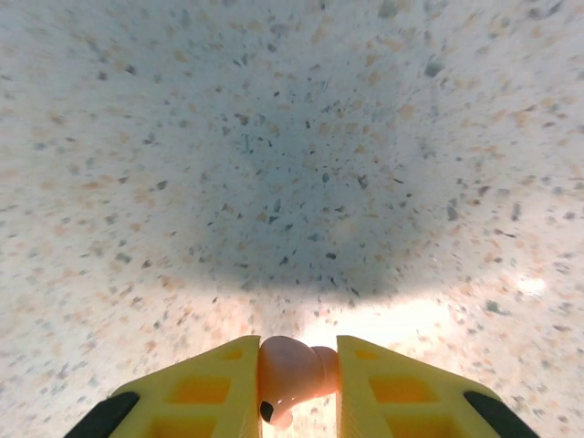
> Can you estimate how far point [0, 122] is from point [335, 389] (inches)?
Approx. 4.7 in.
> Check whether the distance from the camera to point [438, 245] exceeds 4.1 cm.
Yes.
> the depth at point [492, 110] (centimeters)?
Approx. 8.6 cm.
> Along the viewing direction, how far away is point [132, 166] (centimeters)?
Approx. 10.2 cm.
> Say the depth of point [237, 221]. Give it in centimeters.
Approx. 10.3 cm.
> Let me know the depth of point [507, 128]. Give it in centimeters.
Approx. 8.7 cm.
